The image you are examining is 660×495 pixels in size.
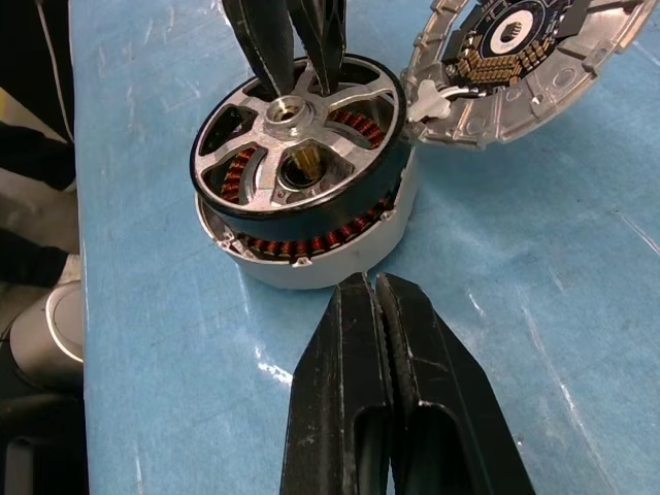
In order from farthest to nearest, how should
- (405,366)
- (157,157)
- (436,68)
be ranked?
(157,157), (436,68), (405,366)

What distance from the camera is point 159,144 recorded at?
243 millimetres

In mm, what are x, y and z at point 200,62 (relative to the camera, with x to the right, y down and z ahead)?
(-88, -128, 276)

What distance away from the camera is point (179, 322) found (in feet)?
0.585

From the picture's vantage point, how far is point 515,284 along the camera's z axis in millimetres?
154

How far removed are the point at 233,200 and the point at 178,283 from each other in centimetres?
6.3

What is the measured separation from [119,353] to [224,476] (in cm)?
7.4

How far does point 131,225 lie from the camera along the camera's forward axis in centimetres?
21.5

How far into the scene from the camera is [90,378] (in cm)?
17.7

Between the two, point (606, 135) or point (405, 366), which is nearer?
point (405, 366)

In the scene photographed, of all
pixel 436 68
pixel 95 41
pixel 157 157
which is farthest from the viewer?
pixel 95 41

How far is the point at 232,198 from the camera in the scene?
150 millimetres

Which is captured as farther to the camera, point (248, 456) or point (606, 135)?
point (606, 135)

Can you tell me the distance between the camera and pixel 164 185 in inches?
8.85

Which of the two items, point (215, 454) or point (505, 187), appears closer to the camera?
point (215, 454)

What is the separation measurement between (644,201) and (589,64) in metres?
0.075

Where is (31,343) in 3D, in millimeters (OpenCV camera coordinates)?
(-218, 68, 296)

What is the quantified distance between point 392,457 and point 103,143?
265mm

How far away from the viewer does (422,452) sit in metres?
0.062

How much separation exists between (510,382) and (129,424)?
0.475ft

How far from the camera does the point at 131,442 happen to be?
157mm

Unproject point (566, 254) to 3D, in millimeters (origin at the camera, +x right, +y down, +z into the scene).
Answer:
(90, 1, 155)

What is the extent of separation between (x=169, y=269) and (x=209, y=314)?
3.5cm
